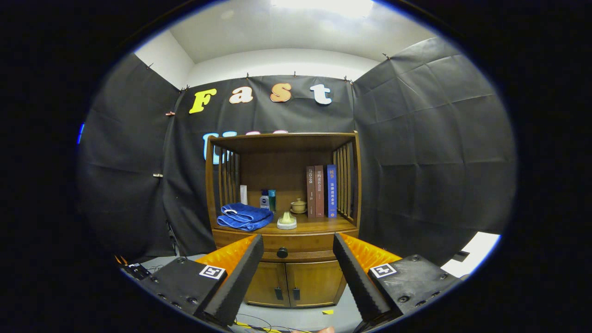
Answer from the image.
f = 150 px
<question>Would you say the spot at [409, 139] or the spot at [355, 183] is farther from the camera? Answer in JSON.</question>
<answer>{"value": "spot at [409, 139]"}</answer>
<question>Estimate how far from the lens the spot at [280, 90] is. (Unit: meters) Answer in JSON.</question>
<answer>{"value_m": 1.269}</answer>
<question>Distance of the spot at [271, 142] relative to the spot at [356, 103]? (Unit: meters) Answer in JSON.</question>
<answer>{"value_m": 1.174}</answer>
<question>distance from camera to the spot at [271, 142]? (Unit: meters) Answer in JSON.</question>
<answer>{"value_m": 0.580}</answer>
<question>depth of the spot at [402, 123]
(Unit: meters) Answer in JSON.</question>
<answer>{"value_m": 0.812}</answer>
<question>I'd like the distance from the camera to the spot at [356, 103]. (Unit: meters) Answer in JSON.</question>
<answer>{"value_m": 1.287}</answer>
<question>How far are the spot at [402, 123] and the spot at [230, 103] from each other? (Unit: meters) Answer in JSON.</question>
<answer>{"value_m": 1.453}</answer>
